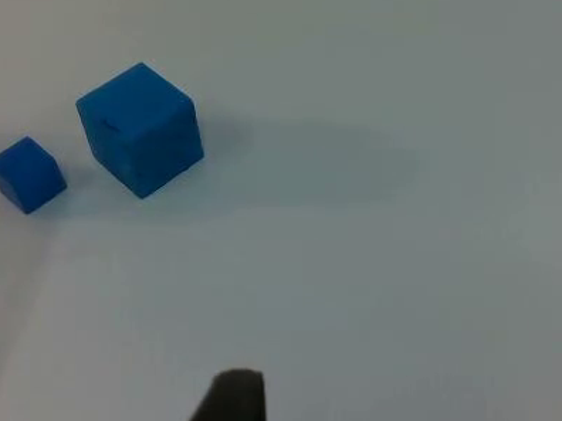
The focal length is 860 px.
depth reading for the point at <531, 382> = 42.1 cm.
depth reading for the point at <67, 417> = 42.6 cm.
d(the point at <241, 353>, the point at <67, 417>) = 8.9 cm.
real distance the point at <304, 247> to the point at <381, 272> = 4.6 cm.
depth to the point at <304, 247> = 48.3 cm.
